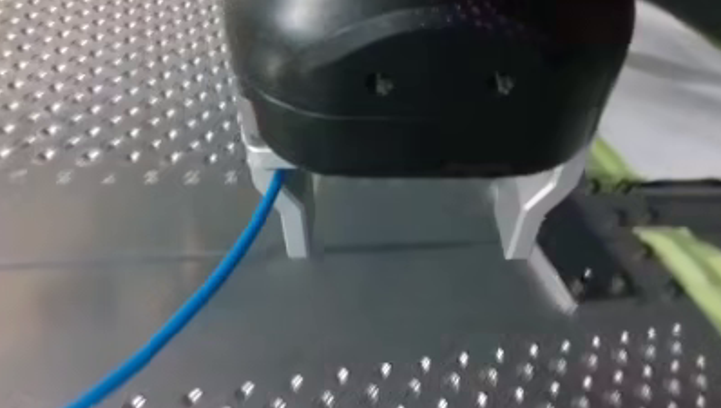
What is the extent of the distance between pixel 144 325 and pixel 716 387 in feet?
0.93

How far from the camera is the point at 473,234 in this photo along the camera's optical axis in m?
0.32

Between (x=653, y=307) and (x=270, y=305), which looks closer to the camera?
(x=270, y=305)

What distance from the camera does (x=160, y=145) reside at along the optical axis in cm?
30.7

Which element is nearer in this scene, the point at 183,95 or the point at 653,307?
the point at 653,307

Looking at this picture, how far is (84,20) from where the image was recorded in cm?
37.7

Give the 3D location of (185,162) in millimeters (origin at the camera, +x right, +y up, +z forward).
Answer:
(-95, 23, 302)

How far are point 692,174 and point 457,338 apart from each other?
30.4 centimetres

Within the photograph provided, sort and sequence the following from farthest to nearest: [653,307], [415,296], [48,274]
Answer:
1. [653,307]
2. [415,296]
3. [48,274]

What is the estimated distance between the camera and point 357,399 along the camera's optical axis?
0.23m

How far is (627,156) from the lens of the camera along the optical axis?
44.0 cm

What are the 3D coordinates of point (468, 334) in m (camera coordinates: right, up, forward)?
(0.052, -0.063, 0.265)

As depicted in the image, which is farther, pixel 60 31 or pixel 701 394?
pixel 60 31

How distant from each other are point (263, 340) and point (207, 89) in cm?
18.9

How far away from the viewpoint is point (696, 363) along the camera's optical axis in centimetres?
29.0

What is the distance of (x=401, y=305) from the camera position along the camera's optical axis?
26.7cm

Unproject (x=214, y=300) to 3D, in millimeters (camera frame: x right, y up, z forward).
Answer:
(-64, -42, 242)

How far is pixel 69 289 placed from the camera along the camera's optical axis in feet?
0.75

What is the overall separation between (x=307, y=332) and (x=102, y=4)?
0.981 ft

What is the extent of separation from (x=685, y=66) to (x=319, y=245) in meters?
0.57

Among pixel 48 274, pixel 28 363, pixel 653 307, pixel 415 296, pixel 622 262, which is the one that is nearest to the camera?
pixel 28 363

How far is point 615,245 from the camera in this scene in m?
0.35

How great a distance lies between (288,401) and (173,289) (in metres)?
0.07
